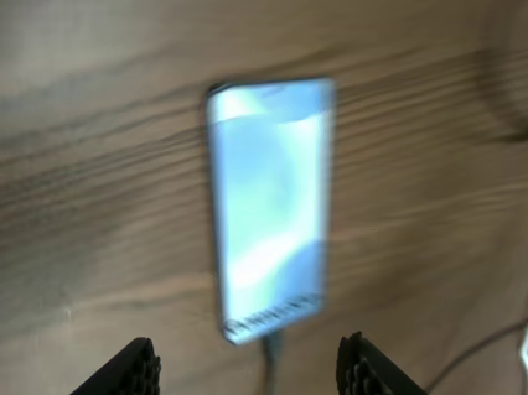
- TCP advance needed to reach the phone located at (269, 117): 13.8cm
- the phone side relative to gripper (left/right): right
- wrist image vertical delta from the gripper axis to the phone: up by 2.7cm
